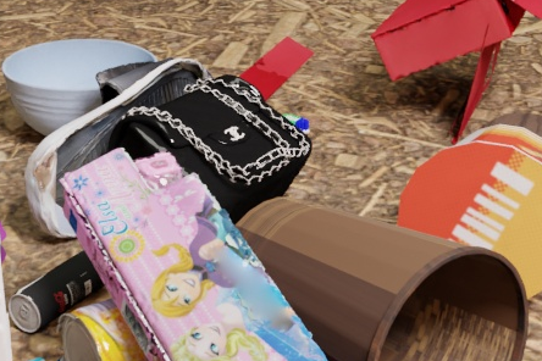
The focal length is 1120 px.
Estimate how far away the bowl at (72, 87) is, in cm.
110.3
